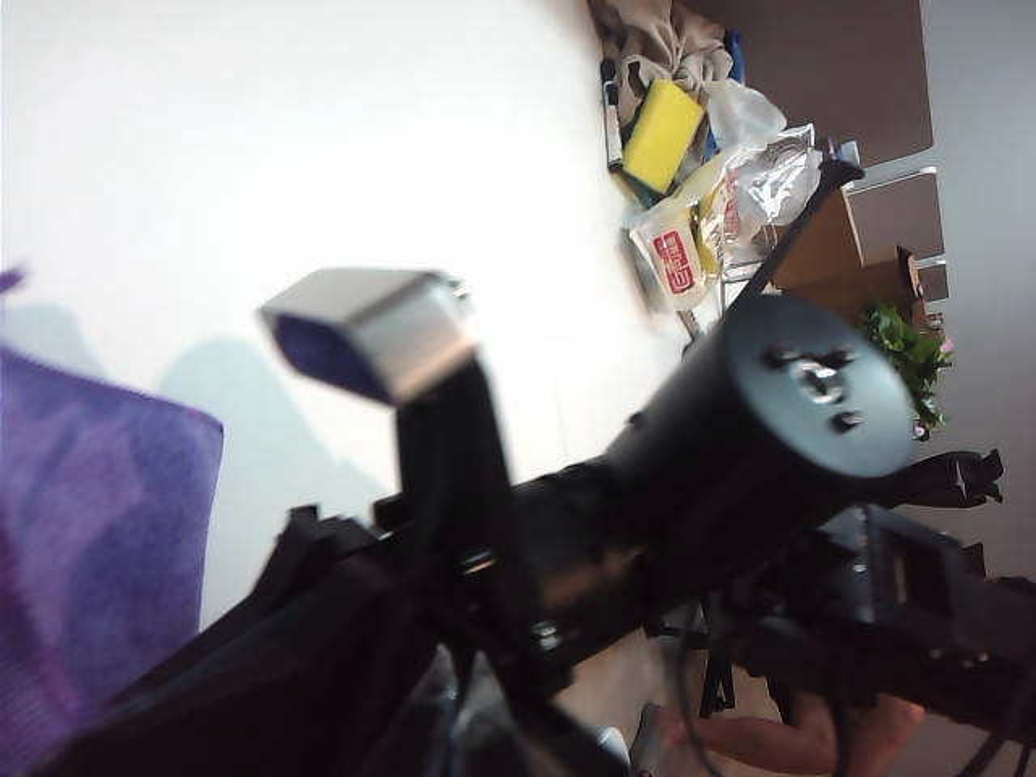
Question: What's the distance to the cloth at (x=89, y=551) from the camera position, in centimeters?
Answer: The distance between the lens and the cloth at (x=89, y=551) is 25.2 centimeters.

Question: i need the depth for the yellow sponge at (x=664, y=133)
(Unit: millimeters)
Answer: From where the picture was taken, the yellow sponge at (x=664, y=133) is about 828 millimeters away.

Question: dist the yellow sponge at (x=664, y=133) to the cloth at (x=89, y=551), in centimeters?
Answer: Measured in 3D, the distance from the yellow sponge at (x=664, y=133) to the cloth at (x=89, y=551) is 73.5 centimeters.

